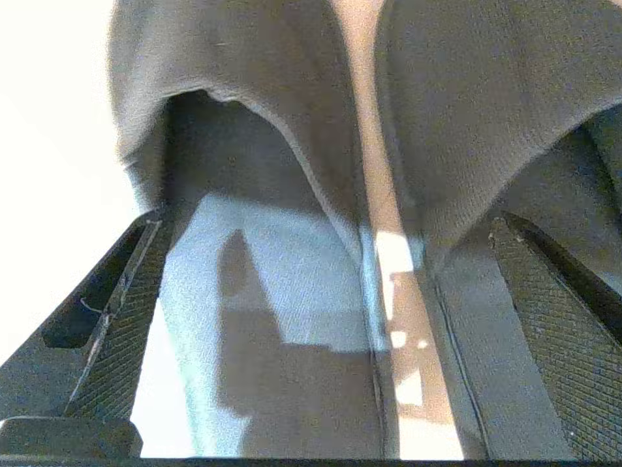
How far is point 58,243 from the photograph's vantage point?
0.18m

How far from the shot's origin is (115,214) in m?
0.18

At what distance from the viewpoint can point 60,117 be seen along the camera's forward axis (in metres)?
0.19

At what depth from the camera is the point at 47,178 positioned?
0.616 ft

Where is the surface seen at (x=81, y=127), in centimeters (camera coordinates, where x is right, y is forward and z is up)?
(-10.7, 19.2, 4.9)

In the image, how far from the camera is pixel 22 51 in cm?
20.1

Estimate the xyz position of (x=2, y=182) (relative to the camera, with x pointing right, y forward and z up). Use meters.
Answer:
(-0.140, 0.187, 0.023)

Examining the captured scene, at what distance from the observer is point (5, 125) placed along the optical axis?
0.634 ft

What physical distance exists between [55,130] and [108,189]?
1.57 inches

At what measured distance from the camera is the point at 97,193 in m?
0.19

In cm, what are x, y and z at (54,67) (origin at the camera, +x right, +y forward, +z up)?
(-12.4, 19.9, 8.0)

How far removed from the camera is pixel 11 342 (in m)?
0.24

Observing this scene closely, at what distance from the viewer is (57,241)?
0.18 m
